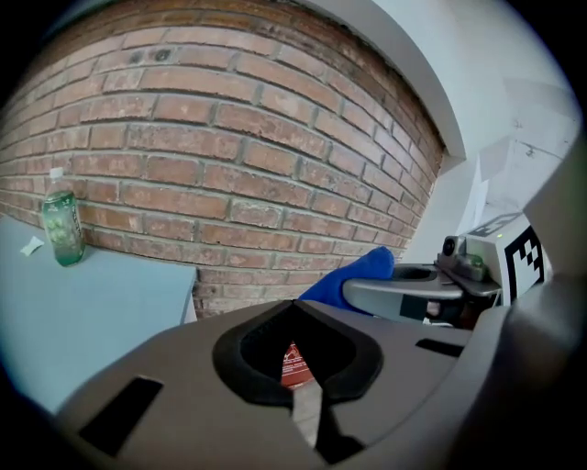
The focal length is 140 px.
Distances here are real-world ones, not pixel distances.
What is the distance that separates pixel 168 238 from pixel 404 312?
1.304 ft

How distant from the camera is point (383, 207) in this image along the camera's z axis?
0.430 metres

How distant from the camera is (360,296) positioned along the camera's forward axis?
0.113 metres

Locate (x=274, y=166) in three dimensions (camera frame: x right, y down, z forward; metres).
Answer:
(-0.040, -0.137, 0.264)

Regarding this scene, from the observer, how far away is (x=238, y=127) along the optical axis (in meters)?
0.208

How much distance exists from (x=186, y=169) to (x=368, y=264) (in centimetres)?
32.3

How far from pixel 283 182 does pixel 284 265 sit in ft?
0.725

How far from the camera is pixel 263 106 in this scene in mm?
205

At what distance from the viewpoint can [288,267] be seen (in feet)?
1.271

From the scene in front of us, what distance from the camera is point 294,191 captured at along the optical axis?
0.985 feet

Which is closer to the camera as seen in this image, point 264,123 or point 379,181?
point 264,123

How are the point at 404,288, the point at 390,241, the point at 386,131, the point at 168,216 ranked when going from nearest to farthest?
1. the point at 404,288
2. the point at 168,216
3. the point at 386,131
4. the point at 390,241

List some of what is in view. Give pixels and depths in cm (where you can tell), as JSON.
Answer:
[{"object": "green bottle", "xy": [62, 229]}, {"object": "blue cloth", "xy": [353, 275], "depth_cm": 13.0}, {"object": "box", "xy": [294, 366]}]

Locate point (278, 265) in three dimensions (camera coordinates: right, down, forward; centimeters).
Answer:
(-4.4, 8.7, 37.3)

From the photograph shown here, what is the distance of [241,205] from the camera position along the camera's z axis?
274 mm

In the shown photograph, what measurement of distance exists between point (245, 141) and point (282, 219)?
182 millimetres

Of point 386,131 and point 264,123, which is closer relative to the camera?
point 264,123

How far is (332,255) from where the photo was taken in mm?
434
